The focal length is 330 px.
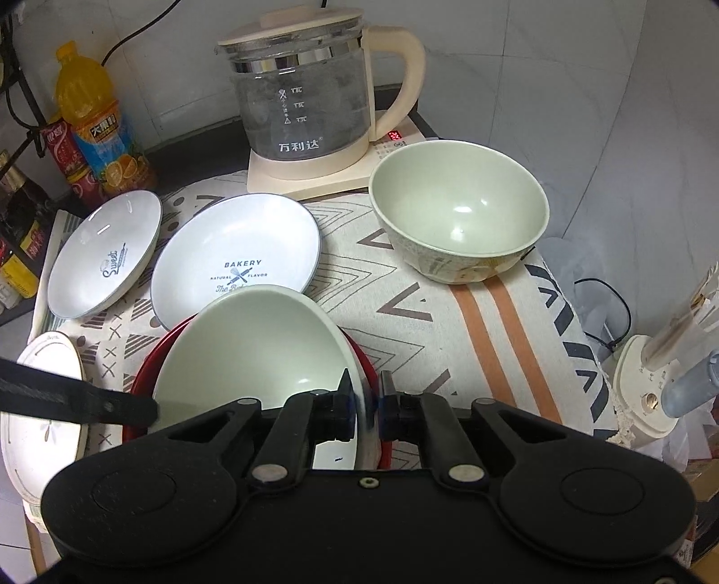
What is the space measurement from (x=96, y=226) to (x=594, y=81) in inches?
36.77

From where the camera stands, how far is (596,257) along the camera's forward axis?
0.79 meters

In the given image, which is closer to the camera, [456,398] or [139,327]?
[456,398]

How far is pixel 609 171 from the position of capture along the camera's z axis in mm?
658

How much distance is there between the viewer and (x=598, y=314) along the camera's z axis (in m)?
0.77

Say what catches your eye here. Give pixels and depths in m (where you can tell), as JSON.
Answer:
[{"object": "glass kettle", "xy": [309, 94]}, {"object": "smaller green bowl", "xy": [458, 211], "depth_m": 0.319}, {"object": "white flower plate", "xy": [46, 455]}]

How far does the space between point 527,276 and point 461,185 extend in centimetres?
10.9

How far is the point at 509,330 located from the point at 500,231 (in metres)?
0.10

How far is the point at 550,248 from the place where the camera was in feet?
2.70

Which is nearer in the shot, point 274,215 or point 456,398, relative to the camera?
point 456,398

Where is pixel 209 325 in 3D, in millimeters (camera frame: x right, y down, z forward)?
(-91, 17, 175)

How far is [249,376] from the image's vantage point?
18.8 cm

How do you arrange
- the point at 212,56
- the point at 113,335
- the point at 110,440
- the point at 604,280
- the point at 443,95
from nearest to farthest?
the point at 110,440 < the point at 113,335 < the point at 212,56 < the point at 443,95 < the point at 604,280

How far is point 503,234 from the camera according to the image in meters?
0.29

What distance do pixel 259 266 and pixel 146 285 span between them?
0.14 metres

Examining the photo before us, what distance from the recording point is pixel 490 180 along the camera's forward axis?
29.1 centimetres

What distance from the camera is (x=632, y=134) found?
20.95 inches

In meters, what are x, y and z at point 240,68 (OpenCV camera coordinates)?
(-0.121, -0.215, 0.244)
